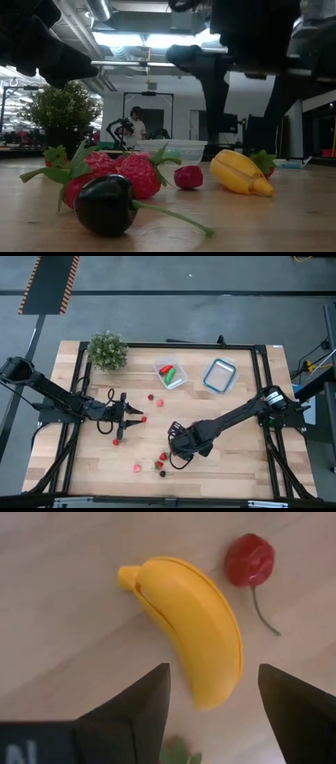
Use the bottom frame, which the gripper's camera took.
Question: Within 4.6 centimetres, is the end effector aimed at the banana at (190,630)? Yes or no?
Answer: Yes

